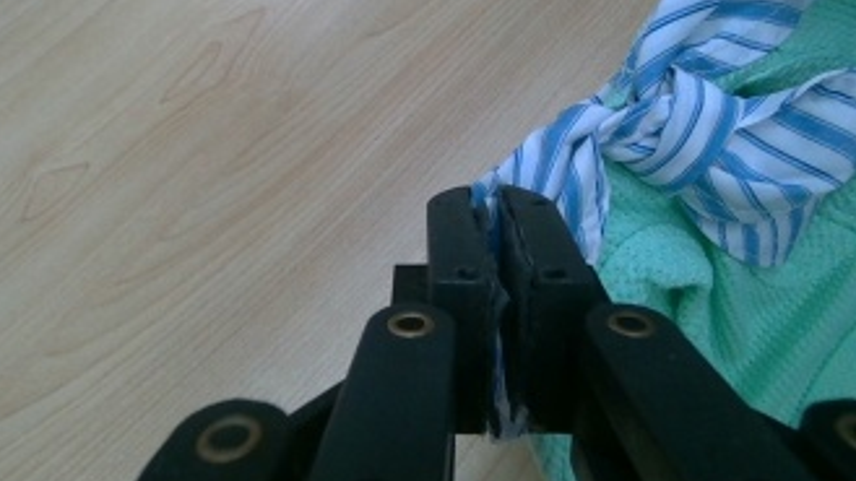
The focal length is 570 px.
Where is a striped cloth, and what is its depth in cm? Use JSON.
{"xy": [750, 157], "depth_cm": 10.6}
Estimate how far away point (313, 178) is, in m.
0.216
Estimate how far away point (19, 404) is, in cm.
18.7
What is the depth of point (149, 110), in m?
0.232
